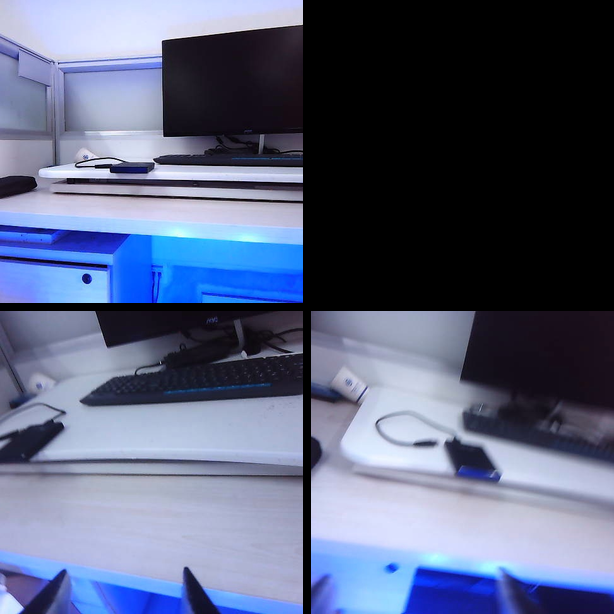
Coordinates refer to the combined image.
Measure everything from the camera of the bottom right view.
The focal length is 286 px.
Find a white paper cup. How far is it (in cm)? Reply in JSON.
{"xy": [350, 383], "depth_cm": 78.5}
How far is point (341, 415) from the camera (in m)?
0.72
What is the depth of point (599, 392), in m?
0.81
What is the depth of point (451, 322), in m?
0.81
